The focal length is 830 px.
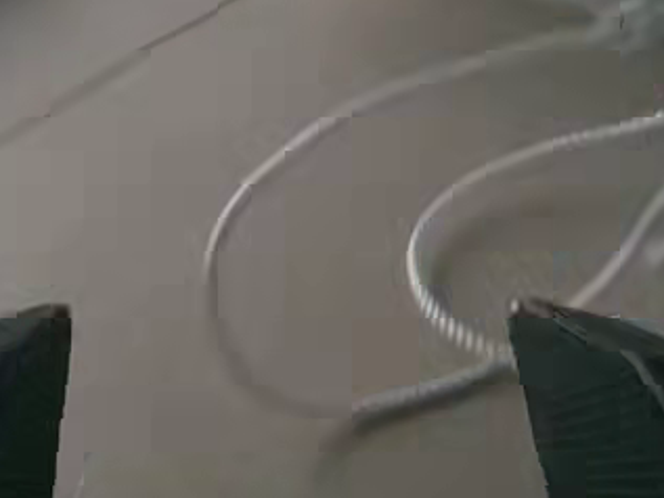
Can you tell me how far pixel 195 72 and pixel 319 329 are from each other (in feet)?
0.339

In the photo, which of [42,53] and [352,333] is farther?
[42,53]

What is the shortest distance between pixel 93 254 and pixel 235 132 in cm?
4.9

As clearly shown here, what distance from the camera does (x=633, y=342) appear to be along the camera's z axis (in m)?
0.085

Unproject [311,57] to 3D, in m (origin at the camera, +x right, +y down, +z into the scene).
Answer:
(-0.006, -0.051, 0.225)

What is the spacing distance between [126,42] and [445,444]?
6.54 inches

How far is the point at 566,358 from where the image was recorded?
92 mm

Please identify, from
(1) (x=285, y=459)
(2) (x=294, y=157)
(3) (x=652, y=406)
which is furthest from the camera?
(2) (x=294, y=157)

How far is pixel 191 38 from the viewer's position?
0.244 m

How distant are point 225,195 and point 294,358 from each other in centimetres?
5.2

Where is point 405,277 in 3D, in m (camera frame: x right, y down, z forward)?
(0.014, 0.006, 0.168)

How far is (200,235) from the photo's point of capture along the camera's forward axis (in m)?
0.187

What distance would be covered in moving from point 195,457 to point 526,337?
0.228 ft

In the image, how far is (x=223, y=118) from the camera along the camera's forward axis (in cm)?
21.6

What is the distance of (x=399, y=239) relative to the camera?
17.5 centimetres

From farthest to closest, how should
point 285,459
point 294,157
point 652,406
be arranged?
point 294,157
point 285,459
point 652,406

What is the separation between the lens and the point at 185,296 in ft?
0.572

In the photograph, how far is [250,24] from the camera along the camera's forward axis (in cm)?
24.3

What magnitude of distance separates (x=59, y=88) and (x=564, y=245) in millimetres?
153

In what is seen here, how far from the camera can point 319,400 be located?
5.99 inches

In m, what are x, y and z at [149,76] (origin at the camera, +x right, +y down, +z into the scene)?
(-0.053, -0.050, 0.237)

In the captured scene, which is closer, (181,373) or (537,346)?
(537,346)

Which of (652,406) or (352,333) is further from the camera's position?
(352,333)
